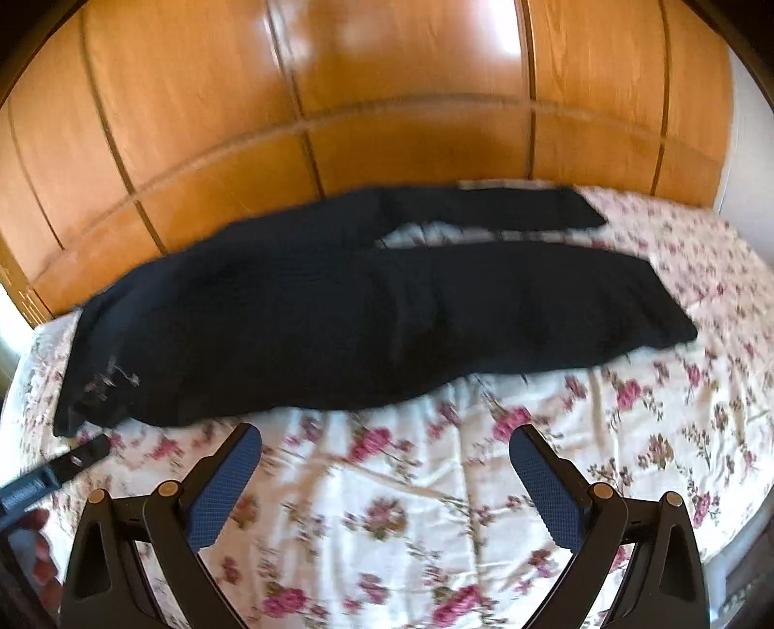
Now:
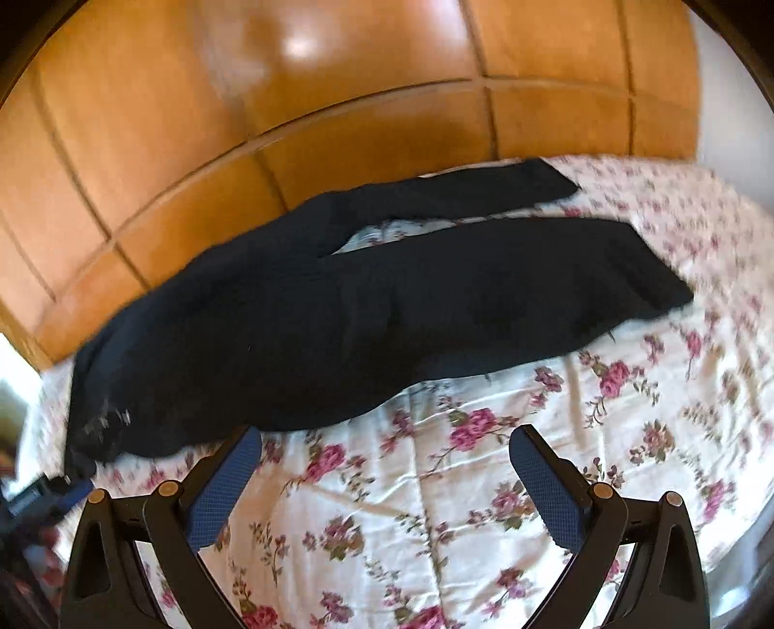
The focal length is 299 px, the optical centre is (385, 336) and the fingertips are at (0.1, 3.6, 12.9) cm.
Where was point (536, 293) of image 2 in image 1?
[567, 311]
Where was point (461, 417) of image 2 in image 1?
[502, 412]
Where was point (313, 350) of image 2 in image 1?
[356, 335]
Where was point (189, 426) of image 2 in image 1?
[208, 399]
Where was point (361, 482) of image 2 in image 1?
[407, 465]
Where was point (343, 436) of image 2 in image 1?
[389, 420]
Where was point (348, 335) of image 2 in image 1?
[392, 326]
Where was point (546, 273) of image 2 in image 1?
[576, 295]
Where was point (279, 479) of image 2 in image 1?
[318, 459]
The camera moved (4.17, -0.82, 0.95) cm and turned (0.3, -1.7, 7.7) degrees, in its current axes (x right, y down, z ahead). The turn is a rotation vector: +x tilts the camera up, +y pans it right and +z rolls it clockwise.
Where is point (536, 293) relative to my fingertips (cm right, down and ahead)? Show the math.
In image 1: (567, 311)
Lens distortion: too large to triangulate
Depth by eye ≈ 19.8 cm
Right of the camera ≈ 11.2 cm
Down from the camera ≈ -3.2 cm
Offset = (right, down, depth) − fingertips = (11.2, -3.2, 19.8) − (0.1, 3.6, 12.9) = (11.1, -6.8, 6.9) cm
Between the fingers? no
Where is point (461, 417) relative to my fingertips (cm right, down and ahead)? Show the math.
In image 1: (502, 412)
Lens distortion: too large to triangulate
Depth by eye ≈ 16.5 cm
Right of the camera ≈ 4.5 cm
Down from the camera ≈ 4.7 cm
Offset = (right, down, depth) − fingertips = (4.5, 4.7, 16.5) − (0.1, 3.6, 12.9) = (4.4, 1.1, 3.6) cm
Between the fingers? no
